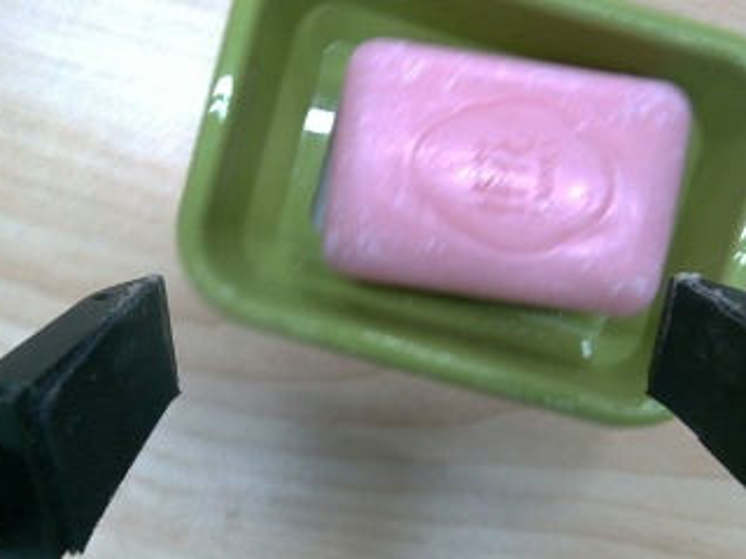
**Question:** If this picture were projected onto a screen, which side would the pink soap be on for the audience in front: left or right?
**Answer:** Right.

**Question:** Which direction, left or right, would you tug the pink soap to get it farther from the middle of the image?
**Answer:** Right.

